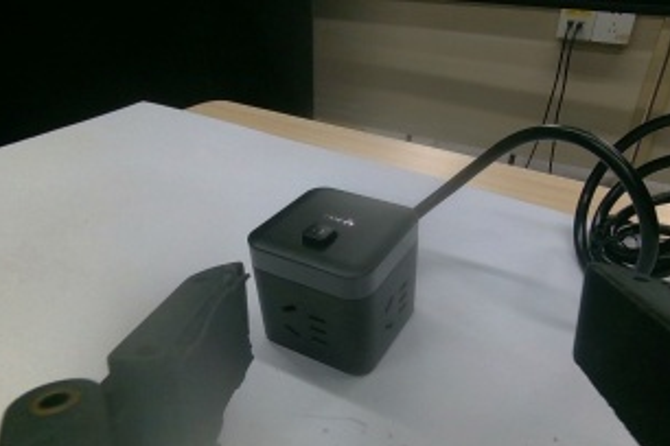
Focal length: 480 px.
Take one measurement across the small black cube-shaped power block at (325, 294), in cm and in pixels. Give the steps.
Real size ≈ 7.8 cm
Edges: (310, 356), (351, 192)
Apparent size = √((351 - 310)² + (356 - 192)²) = 169 px
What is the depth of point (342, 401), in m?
0.200
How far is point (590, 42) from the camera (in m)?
1.229
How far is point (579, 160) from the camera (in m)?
1.370
